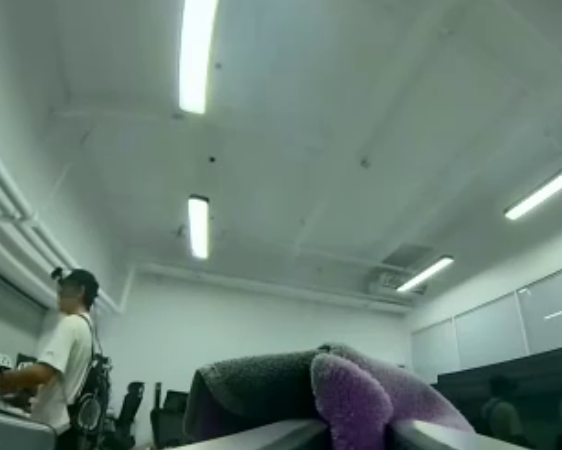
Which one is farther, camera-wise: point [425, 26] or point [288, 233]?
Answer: Point [288, 233].
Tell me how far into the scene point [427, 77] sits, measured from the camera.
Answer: 2.25 meters.
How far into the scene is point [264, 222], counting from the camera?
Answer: 4.10 meters.
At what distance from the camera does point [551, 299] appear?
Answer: 2.19 meters.
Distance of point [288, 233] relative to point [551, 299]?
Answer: 3.73 meters.
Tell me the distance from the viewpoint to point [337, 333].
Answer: 4.65 meters.
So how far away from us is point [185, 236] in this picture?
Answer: 4.41 meters.
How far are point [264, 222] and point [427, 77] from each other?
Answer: 2.73 meters.
